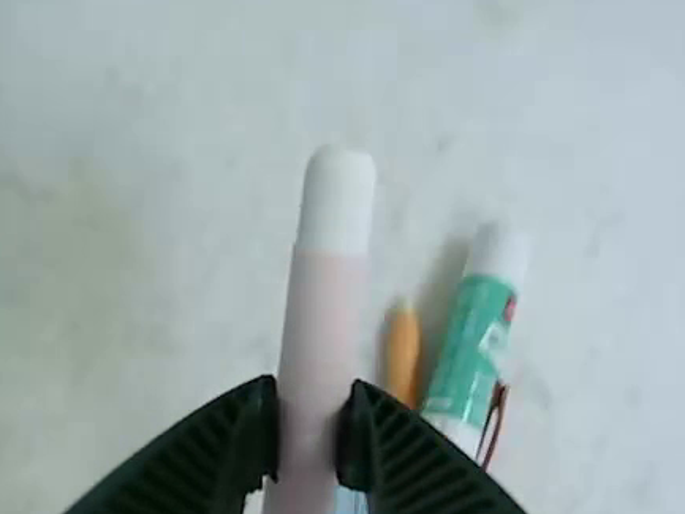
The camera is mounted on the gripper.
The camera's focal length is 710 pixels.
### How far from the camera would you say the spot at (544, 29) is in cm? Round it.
~28 centimetres.

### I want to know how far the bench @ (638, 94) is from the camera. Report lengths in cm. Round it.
~29 centimetres.

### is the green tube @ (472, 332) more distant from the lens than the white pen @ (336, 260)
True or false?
True.

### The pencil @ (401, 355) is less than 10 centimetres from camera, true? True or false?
False.

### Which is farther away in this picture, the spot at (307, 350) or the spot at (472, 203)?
The spot at (472, 203).

